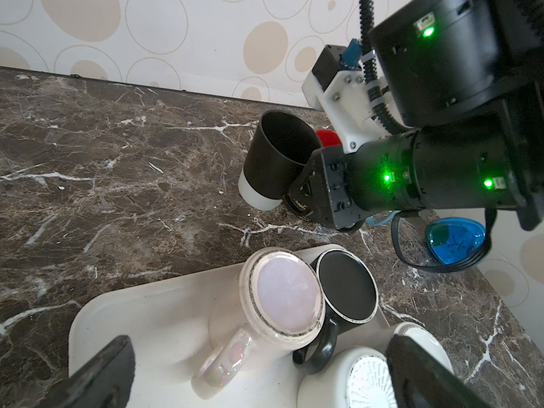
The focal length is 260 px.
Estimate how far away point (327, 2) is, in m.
0.540
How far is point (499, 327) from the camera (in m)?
0.487
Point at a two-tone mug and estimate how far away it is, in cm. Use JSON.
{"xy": [274, 153], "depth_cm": 29.1}
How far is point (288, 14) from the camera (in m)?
0.530
